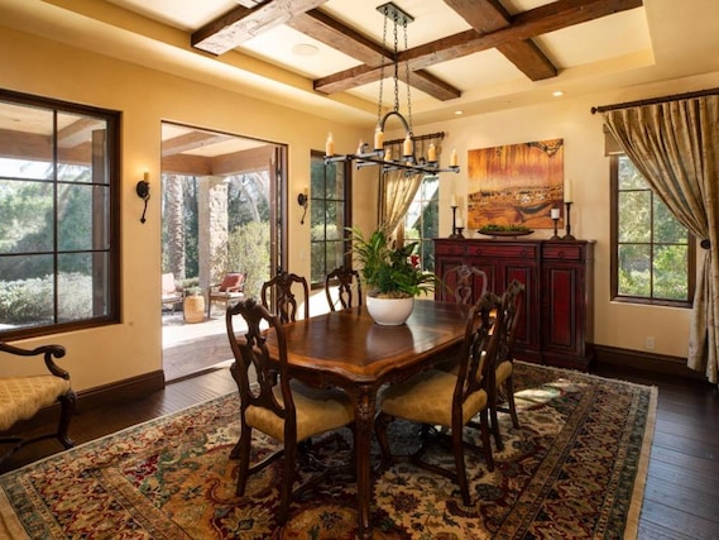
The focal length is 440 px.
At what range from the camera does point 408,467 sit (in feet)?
8.21

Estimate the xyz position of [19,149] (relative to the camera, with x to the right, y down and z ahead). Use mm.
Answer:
(-2404, -851, 3232)

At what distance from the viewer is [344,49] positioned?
3.57 m

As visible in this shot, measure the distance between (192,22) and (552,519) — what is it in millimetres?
3807

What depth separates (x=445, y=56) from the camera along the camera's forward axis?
11.9ft

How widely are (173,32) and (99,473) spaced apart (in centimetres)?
300

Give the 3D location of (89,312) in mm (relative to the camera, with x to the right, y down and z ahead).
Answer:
(-2147, 341, 3610)

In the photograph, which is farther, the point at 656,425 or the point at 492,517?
the point at 656,425

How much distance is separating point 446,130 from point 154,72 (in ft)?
10.6

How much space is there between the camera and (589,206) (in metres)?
4.44

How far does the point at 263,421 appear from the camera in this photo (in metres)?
2.17

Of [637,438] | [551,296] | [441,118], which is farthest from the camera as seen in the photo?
[441,118]

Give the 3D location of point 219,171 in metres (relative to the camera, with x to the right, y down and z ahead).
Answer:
(-2.47, -1.75, 7.94)

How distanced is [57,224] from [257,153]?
4132mm

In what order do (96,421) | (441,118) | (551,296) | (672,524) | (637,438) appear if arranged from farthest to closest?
(441,118)
(551,296)
(96,421)
(637,438)
(672,524)

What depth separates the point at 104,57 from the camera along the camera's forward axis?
3508 millimetres

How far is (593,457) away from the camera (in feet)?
8.35

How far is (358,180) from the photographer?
5.83 m

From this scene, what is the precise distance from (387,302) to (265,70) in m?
2.56

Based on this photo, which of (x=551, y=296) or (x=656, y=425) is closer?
(x=656, y=425)

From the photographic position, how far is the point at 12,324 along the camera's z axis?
10.5ft

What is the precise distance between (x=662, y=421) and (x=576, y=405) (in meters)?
0.55

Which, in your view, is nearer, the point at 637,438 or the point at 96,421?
the point at 637,438
